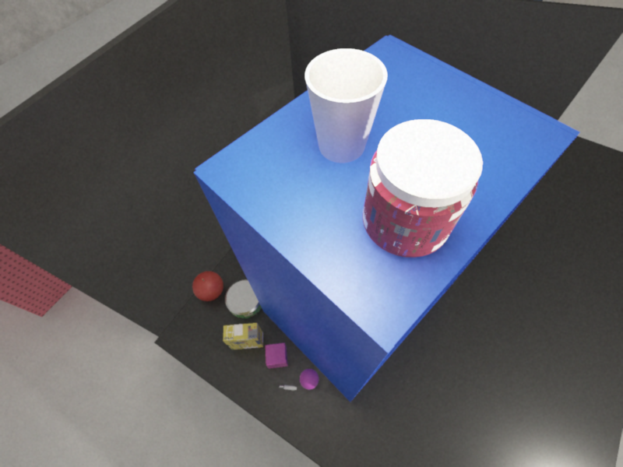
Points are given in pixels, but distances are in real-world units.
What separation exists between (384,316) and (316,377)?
0.481 metres

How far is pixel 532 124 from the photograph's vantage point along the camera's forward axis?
0.411 meters

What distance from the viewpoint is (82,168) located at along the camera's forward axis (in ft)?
2.582

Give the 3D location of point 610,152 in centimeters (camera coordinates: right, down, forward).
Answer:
(86.3, -23.5, 103.1)

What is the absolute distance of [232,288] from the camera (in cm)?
82.9

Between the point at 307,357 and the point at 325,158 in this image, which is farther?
the point at 307,357

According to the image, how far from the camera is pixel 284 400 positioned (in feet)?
2.431

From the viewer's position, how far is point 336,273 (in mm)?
329

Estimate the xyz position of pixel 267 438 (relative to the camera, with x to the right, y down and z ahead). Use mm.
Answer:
(-157, 733, 1279)

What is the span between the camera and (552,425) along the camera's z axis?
70.3cm

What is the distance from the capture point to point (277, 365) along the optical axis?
0.752m

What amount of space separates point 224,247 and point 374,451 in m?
1.022

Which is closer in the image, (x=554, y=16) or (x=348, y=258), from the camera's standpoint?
(x=348, y=258)

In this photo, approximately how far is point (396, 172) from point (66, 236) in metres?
0.852

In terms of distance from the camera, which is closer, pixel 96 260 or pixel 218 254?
pixel 96 260

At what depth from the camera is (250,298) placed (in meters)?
0.815

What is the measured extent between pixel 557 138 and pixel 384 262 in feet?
0.833
